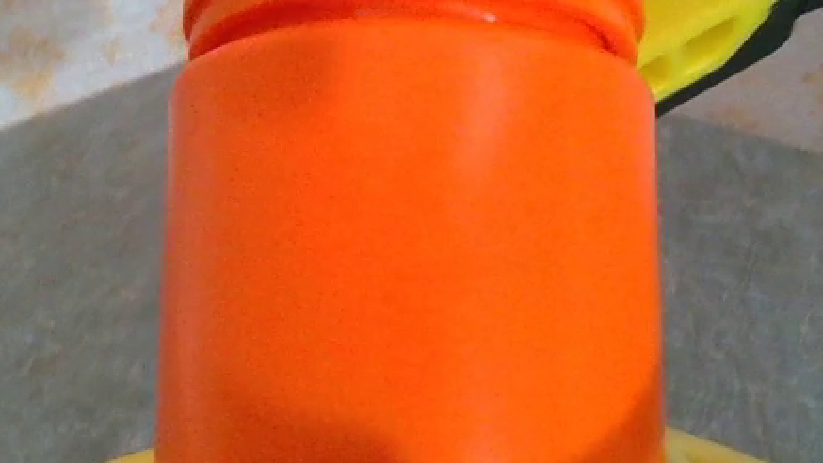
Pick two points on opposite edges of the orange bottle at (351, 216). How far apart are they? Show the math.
True span: about 4.5 cm
Edges: (170, 216), (654, 216)
Span in the image = 654 - 170 = 484 px
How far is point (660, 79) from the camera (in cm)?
12.5
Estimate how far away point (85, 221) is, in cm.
42.6
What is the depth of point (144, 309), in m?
0.362
